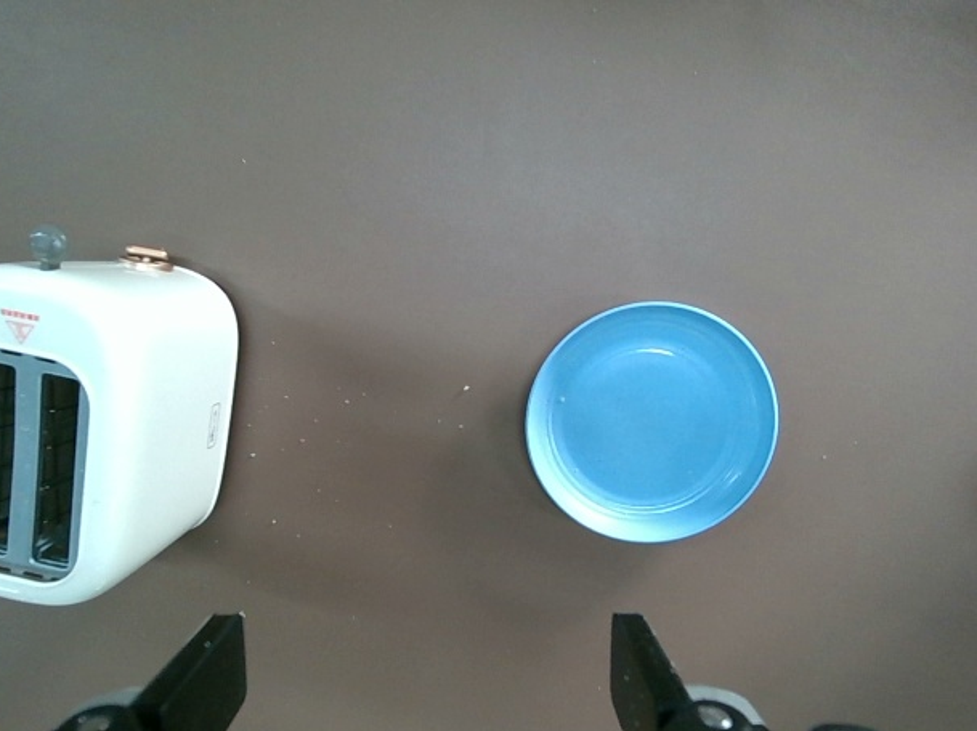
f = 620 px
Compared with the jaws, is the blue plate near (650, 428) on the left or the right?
Right
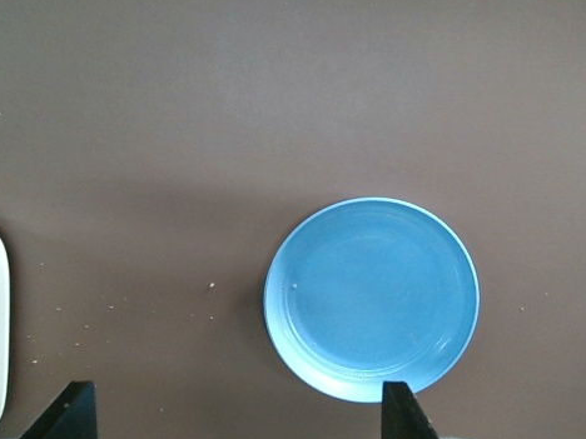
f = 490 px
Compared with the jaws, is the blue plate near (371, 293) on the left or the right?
Right
